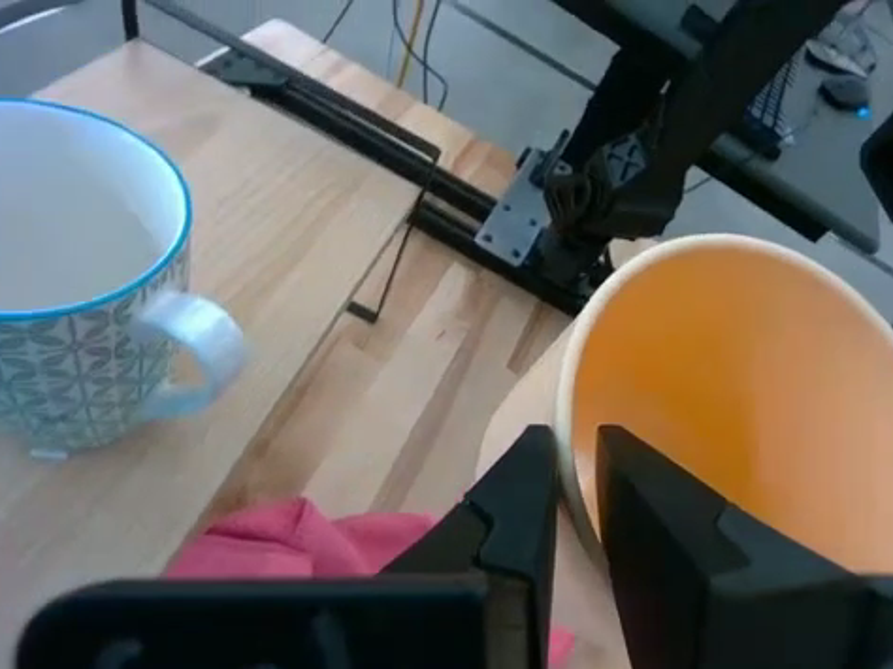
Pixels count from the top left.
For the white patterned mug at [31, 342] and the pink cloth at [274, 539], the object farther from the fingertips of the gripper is the pink cloth.
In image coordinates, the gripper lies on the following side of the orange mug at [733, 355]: left.
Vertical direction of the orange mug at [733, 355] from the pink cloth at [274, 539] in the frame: up
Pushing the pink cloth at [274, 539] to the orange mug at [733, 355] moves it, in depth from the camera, closer
